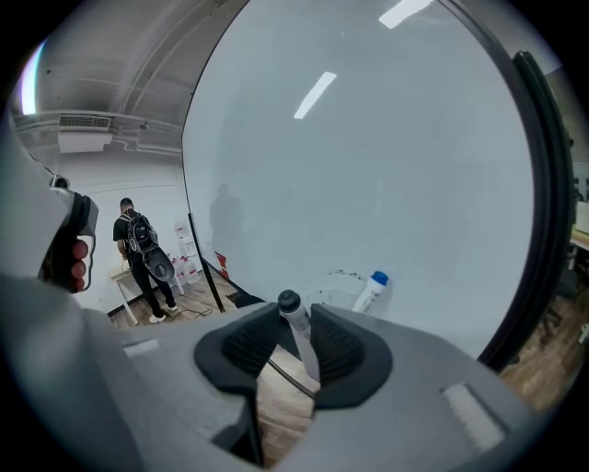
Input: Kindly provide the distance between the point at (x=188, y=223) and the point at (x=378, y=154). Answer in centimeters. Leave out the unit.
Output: 388.6
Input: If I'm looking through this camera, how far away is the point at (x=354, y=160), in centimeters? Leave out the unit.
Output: 10.8
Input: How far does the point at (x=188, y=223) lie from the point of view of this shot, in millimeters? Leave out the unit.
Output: 2898
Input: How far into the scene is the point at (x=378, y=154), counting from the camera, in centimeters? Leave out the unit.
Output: 9.3
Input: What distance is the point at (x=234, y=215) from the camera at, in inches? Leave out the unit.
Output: 11.8
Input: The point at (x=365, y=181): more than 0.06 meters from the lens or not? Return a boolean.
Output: true
